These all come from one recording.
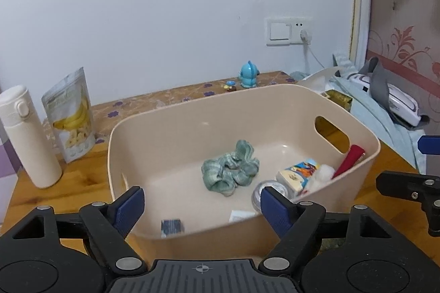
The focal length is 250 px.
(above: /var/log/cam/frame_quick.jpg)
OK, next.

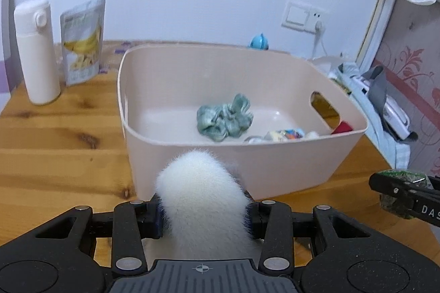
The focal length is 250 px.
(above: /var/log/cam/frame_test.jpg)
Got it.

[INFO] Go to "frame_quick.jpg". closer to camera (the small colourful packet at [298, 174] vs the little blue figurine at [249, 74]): the small colourful packet
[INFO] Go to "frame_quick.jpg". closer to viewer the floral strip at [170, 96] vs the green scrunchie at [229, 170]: the green scrunchie
